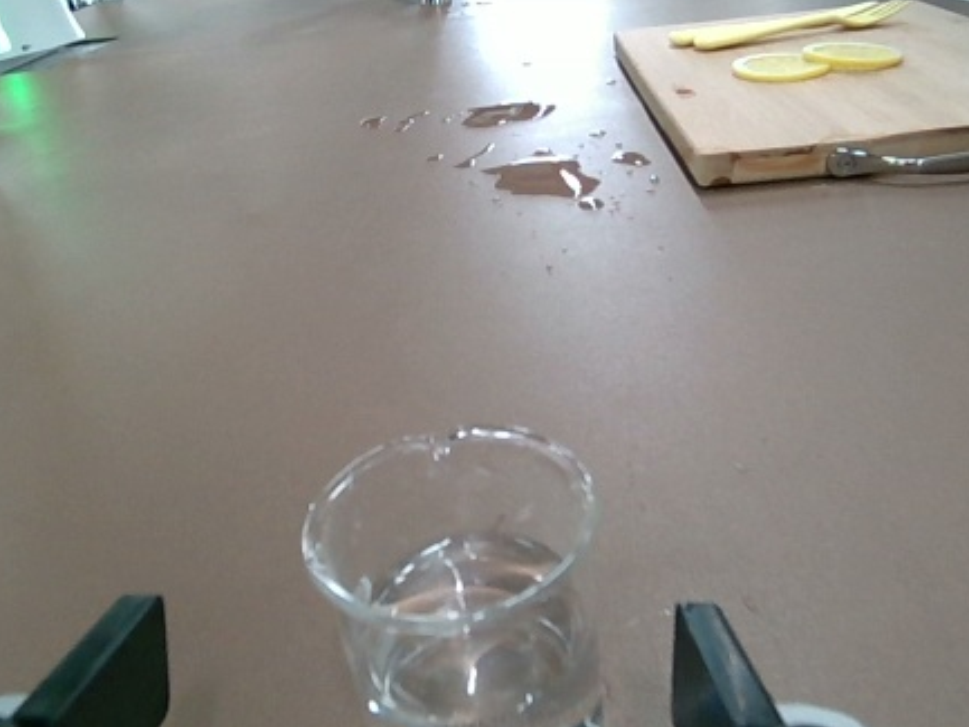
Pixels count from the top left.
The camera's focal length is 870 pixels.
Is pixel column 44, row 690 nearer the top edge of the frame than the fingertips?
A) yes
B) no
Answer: B
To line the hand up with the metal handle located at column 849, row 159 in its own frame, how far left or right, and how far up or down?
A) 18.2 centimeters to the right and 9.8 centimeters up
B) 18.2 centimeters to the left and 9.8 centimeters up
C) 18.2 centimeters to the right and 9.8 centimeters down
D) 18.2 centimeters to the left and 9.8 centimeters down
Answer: A
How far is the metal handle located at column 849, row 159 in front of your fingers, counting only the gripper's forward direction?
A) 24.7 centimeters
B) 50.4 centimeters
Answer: A
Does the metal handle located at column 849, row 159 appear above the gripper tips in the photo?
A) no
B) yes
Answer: B
